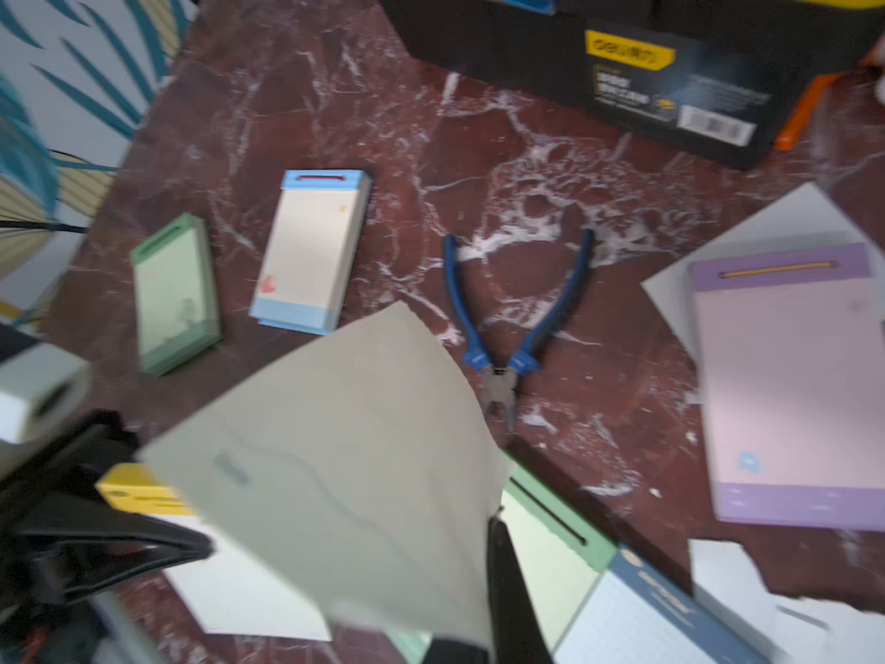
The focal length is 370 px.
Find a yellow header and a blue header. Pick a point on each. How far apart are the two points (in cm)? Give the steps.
Yellow header: pixel (648, 56), depth ≈ 22.0 cm
Blue header: pixel (323, 181), depth ≈ 36.3 cm
Offset across the image ≈ 25.3 cm
Depth offset = 36.3 - 22.0 = 14.3 cm
Straight-line distance = √(offset across the image² + depth offset²) = √(25.3² + 14.3²) = 29.1 cm
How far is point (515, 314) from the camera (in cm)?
29.1
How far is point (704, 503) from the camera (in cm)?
22.7
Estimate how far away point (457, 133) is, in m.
0.347
